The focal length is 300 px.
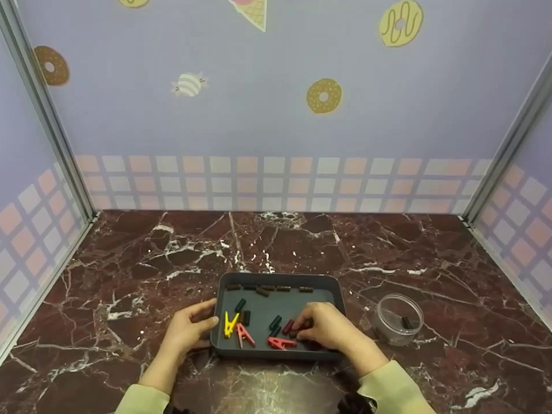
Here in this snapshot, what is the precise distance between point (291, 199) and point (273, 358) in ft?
1.611

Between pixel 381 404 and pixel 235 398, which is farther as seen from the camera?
pixel 235 398

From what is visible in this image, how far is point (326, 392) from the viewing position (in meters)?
0.542

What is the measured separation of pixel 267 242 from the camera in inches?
33.12

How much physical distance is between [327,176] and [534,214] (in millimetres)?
515

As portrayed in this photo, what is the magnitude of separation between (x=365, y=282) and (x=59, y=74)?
2.941ft

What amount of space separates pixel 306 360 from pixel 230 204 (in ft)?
1.695

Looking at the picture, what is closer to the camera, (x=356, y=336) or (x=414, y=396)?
(x=414, y=396)

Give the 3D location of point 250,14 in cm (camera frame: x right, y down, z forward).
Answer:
(-5.7, -41.5, 65.9)

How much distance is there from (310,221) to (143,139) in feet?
1.764

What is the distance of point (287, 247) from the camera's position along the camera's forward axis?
2.712 feet

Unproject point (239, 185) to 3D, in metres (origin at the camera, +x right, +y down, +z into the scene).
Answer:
(-0.112, -0.067, 0.914)

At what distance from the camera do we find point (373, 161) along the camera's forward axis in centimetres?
89.7

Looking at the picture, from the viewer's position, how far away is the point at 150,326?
609 mm

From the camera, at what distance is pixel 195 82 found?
73.1 centimetres

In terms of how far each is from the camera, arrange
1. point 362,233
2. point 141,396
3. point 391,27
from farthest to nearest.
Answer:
point 362,233 > point 391,27 > point 141,396

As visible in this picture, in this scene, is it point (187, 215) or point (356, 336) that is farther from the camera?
point (187, 215)

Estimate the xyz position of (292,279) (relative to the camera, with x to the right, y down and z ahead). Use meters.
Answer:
(0.040, 0.175, 0.731)

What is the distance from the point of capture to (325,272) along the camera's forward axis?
767 mm

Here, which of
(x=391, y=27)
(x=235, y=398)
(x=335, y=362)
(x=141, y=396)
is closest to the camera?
(x=141, y=396)

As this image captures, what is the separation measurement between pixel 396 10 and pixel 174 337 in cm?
79.8

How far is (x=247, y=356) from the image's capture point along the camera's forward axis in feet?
1.890

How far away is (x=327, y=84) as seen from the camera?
76.2 centimetres
